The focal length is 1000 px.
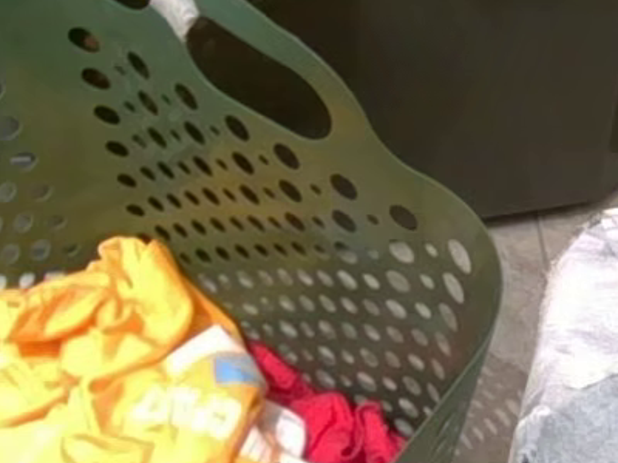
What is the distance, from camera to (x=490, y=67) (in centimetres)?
73.1

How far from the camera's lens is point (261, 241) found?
69.5 cm

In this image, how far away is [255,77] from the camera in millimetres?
607

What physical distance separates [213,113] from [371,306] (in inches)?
6.01

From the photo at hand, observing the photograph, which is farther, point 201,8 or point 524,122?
point 524,122

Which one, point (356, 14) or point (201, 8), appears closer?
point (201, 8)

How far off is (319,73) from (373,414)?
10.07 inches

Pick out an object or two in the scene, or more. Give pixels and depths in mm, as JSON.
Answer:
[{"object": "clothes", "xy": [85, 414], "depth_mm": 688}]

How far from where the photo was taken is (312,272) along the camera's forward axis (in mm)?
680

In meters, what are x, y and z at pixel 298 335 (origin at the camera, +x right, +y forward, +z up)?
(-0.006, 0.748, -0.077)

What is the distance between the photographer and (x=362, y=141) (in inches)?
21.26

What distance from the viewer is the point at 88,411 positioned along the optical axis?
27.09 inches

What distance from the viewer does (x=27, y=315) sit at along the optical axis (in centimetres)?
72.9

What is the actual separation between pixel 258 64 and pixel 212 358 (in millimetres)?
204

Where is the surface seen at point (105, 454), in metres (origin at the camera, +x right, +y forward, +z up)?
(-0.122, 0.665, -0.140)

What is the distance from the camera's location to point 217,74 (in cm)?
61.4

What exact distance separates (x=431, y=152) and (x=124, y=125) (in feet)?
0.752
